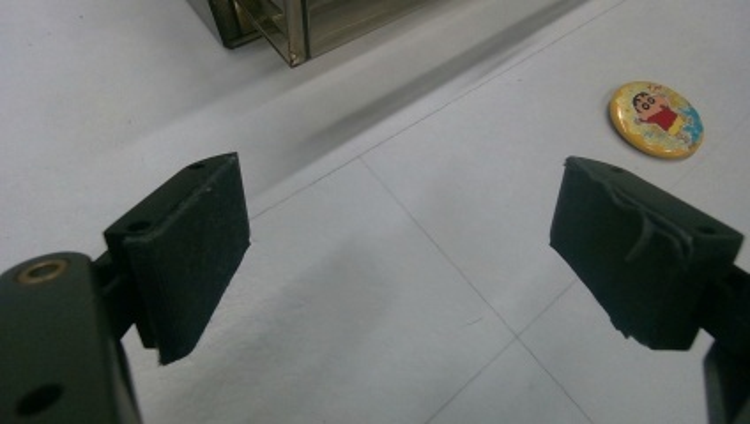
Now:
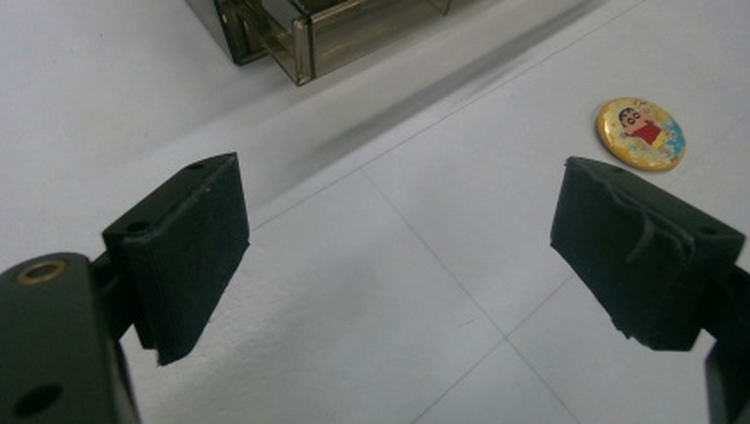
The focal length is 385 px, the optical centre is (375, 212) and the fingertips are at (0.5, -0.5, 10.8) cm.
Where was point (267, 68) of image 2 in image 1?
[261, 51]
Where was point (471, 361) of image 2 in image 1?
[480, 362]
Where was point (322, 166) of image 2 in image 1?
[319, 155]
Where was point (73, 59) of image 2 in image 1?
[50, 42]
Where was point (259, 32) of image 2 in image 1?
[251, 13]
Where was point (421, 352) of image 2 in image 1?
[427, 353]
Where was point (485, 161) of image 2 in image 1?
[492, 149]
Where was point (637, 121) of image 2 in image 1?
[652, 107]
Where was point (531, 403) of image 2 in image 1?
[545, 407]
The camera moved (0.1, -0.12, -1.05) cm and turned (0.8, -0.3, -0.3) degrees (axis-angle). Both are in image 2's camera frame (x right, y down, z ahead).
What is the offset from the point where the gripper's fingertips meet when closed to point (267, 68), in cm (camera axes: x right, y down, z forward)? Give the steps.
In image 1: (261, 51)
Lens distortion: small
With the camera's turn undone = (261, 51) rotated by (-0.8, 0.3, 0.3) degrees = (265, 57)
Disparity in y = 57 − 68 = -11 px
Pixels from centre = 57 − 212 = -155 px
Depth = (focal length × move down − pixels from centre × move ahead) / disparity = (385 × (-0.12) − (-155) × (-1.05)) / (-11) = (-46.2 − 162.75) / (-11) = -208.95 / (-11) = 19.0 cm
Right of the camera = (x − centre x) × depth / focal length = (267 − 375) × 19.0 / 385 = -5.3 cm
Down from the camera = (y − centre y) × depth / focal length = (68 − 212) × 19.0 / 385 = -7.1 cm
Offset = (right, down, depth) − fingertips = (-5.3, -7.1, 19.0) − (0.5, -0.5, 10.8) = (-5.8, -6.6, 8.2) cm
Between the fingers? no
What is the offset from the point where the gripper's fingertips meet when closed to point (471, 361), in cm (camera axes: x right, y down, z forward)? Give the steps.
In image 1: (480, 362)
Lens distortion: small
With the camera's turn undone = (480, 362) rotated by (-0.8, 0.3, 0.3) degrees = (482, 369)
Disparity in x = 482 − 471 = 11 px
Pixels from centre = 482 − 375 = 107 px
Depth = (focal length × move right − pixels from centre × move ahead) / disparity = (385 × 0.1 − 107 × (-1.05)) / 11 = (38.5 − (-112.35)) / 11 = 150.85 / 11 = 13.7 cm
Right of the camera = (x − centre x) × depth / focal length = (471 − 375) × 13.7 / 385 = 3.4 cm
Down from the camera = (y − centre y) × depth / focal length = (361 − 212) × 13.7 / 385 = 5.3 cm
Offset = (right, down, depth) − fingertips = (3.4, 5.3, 13.7) − (0.5, -0.5, 10.8) = (2.9, 5.8, 2.9) cm
Between the fingers? no
